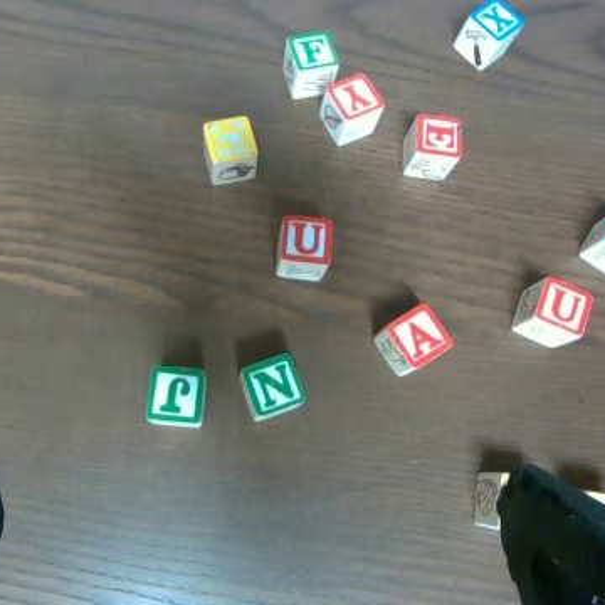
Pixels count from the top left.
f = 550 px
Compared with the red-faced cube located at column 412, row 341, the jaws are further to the left in the image.
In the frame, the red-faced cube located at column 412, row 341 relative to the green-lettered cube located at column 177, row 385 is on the right.
